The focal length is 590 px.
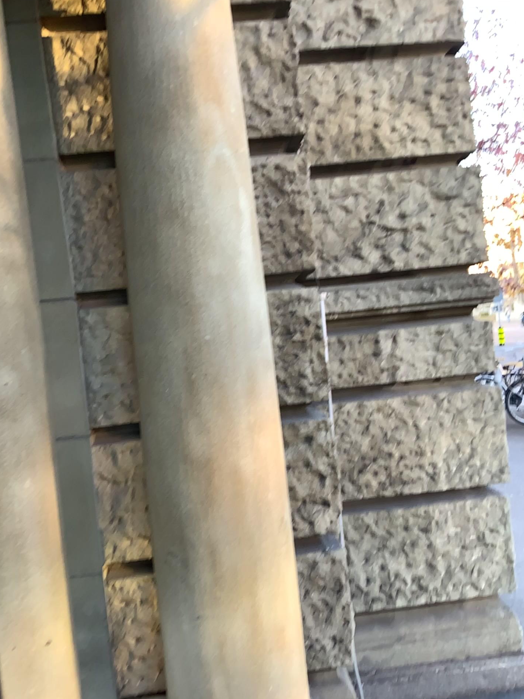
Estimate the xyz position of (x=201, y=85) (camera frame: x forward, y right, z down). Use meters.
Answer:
(1.60, -0.16, -0.72)

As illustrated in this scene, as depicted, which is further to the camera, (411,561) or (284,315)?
(411,561)

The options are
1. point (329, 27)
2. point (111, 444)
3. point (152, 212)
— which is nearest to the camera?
point (152, 212)

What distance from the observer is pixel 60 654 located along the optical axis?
1696 mm

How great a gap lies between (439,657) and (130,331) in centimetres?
214

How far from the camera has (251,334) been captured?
5.40ft

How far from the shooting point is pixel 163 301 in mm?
1585

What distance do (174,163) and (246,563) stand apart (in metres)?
1.09

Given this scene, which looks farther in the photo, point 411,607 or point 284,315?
point 411,607

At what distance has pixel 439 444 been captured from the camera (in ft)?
8.87

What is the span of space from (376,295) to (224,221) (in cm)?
122

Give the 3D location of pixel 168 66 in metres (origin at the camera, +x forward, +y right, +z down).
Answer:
(1.57, -0.25, -0.76)

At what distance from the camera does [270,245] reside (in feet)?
7.34

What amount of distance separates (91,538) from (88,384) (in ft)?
1.86

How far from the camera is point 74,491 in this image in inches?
85.7

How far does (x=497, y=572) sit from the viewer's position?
275 centimetres

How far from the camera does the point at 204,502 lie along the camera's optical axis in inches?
62.0

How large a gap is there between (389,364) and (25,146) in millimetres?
1732

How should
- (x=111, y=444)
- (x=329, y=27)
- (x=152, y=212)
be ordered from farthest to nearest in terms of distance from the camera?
(x=329, y=27), (x=111, y=444), (x=152, y=212)

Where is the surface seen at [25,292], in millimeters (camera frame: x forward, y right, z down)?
(1677, -673, -161)

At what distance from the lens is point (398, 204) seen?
8.80 ft

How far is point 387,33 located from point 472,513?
7.28 ft

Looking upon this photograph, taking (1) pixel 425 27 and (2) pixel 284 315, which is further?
(1) pixel 425 27
